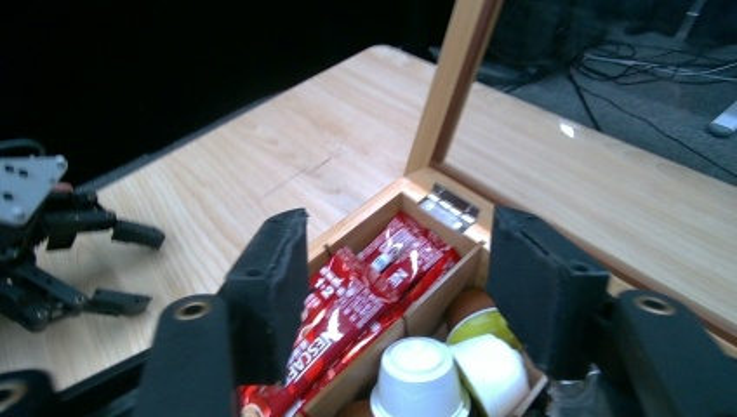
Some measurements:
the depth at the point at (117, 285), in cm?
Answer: 33.2cm, roughly.
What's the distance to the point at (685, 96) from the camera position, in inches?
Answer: Depth: 56.5in.
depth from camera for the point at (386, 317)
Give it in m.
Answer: 0.213m.
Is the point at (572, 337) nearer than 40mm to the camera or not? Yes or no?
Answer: No
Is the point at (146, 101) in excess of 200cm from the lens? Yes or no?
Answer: No
